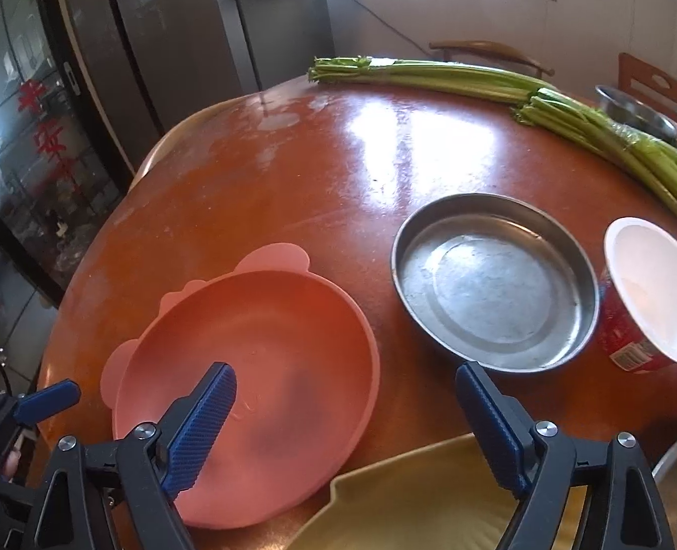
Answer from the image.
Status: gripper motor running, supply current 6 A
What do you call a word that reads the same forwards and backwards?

A word that reads the same in both directions is called a palindrome.

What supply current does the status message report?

6 A

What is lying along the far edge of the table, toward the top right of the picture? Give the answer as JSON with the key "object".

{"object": "long green leafy stalks that look like celery"}

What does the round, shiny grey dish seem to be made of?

Metal, likely stainless steel

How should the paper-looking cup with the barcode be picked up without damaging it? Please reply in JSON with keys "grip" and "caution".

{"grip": "hold it gently around the sides", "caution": "avoid squeezing hard, as the thin walls could buckle"}

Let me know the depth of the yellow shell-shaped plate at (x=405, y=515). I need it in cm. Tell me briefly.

From the viewpoint of this photo, the yellow shell-shaped plate at (x=405, y=515) is 10.5cm away.

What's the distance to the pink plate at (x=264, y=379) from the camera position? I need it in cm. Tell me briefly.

Relative to the camera, the pink plate at (x=264, y=379) sits at a depth of 16.0cm.

